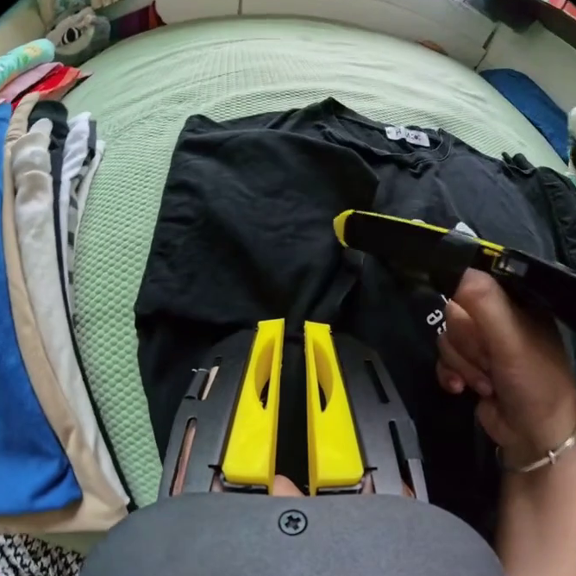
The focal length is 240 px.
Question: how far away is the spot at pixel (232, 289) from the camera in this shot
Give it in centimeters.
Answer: 18.1 cm

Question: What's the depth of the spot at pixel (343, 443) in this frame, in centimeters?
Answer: 6.3 cm

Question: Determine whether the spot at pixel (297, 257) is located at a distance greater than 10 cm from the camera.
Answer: yes

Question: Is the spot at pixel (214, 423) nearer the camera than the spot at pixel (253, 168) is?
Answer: yes

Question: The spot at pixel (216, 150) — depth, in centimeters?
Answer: 21.6 cm

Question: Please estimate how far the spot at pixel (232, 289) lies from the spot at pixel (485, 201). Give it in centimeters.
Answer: 34.7 cm

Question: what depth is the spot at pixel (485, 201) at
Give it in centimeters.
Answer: 26.1 cm

